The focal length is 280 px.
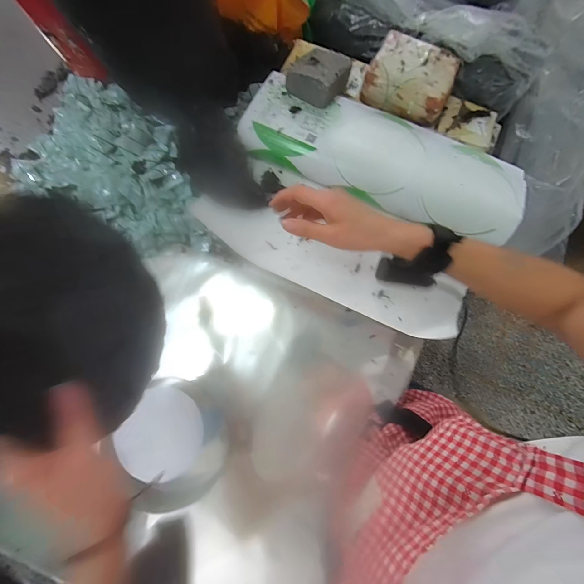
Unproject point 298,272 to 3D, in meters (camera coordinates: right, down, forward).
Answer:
(0.011, -0.034, 0.482)

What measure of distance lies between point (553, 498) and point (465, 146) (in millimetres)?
531

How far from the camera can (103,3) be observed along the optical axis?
348 mm

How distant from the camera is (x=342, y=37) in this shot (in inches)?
22.46

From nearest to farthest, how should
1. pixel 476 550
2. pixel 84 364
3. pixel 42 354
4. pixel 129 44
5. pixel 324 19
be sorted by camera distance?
pixel 476 550 → pixel 42 354 → pixel 84 364 → pixel 129 44 → pixel 324 19

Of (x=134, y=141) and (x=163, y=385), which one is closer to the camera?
(x=163, y=385)

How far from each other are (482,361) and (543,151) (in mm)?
774

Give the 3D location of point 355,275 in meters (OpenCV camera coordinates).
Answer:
(0.111, -0.029, 0.488)

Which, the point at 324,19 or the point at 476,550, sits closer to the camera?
the point at 476,550

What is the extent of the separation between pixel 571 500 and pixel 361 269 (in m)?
0.366

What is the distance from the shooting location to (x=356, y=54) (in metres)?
0.577

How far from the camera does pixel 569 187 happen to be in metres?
0.631

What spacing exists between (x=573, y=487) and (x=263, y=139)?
547 mm

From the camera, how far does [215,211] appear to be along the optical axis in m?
0.469

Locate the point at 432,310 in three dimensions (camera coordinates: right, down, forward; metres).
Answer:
(0.243, 0.033, 0.481)

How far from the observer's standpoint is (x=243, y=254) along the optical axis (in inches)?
18.64

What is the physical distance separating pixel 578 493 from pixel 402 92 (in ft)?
1.846

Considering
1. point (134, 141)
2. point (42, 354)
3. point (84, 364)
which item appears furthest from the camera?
point (134, 141)

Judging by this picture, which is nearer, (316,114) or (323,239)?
(323,239)

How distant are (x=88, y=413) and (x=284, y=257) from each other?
34.0cm

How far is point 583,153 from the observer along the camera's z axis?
614 mm

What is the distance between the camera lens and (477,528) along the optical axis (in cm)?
18.6

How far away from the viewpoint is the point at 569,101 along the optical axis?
0.640 meters
